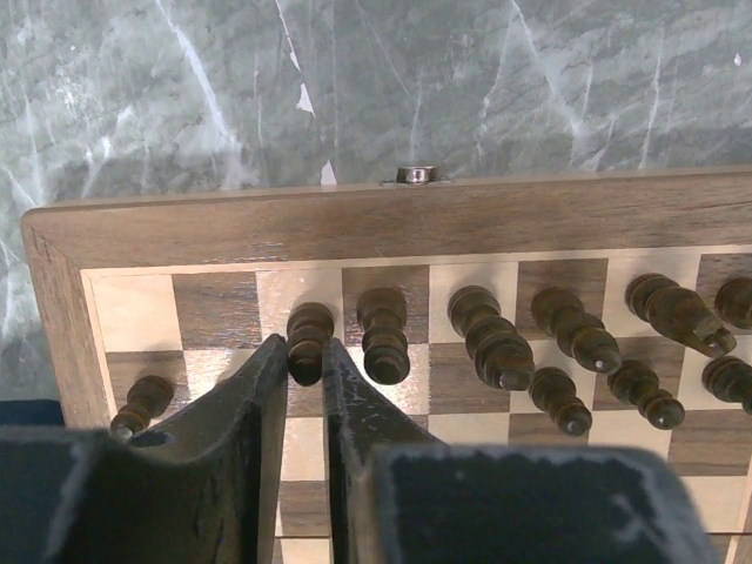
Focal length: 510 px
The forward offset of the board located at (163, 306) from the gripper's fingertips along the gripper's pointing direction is 3.1 cm.
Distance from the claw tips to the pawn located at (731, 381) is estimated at 14.9 cm.
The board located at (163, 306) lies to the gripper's left.
